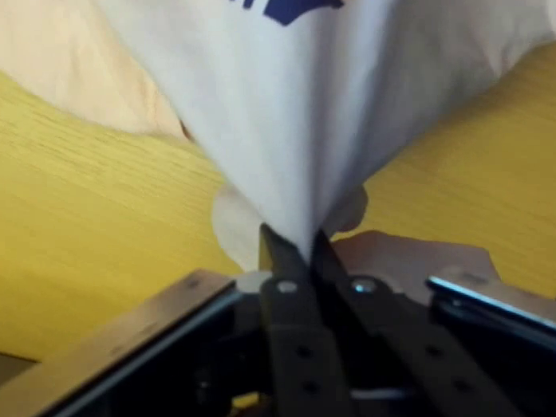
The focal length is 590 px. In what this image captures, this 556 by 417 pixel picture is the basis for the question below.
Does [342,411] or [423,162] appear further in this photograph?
[423,162]

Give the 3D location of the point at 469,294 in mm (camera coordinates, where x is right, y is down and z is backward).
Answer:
(38, 18, -126)

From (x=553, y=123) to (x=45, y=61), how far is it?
311 mm

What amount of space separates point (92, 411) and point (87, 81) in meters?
0.318

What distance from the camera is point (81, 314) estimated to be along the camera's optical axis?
46.6 centimetres

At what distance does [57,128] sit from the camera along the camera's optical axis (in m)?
0.400

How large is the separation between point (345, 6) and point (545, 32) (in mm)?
178

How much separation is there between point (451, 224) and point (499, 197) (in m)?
0.032

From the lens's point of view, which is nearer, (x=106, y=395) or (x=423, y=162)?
(x=106, y=395)

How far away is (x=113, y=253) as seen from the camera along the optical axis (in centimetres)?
43.5

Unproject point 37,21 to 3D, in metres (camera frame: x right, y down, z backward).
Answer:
(-0.158, -0.123, -0.366)

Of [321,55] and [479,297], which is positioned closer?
[479,297]

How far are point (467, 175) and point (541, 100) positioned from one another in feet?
0.184

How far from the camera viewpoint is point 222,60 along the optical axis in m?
0.152

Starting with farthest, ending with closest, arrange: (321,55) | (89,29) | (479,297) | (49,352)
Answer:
(49,352) > (89,29) > (321,55) > (479,297)

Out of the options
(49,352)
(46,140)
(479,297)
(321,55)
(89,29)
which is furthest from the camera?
(49,352)

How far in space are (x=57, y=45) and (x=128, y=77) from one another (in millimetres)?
58

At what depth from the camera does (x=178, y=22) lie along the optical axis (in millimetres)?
152

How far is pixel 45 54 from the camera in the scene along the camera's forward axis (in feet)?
1.220

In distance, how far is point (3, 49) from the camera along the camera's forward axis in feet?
1.236

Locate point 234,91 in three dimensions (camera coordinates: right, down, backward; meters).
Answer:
(-0.011, -0.031, -0.153)

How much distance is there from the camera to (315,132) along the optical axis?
15.2 centimetres

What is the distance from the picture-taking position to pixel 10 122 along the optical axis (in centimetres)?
40.5
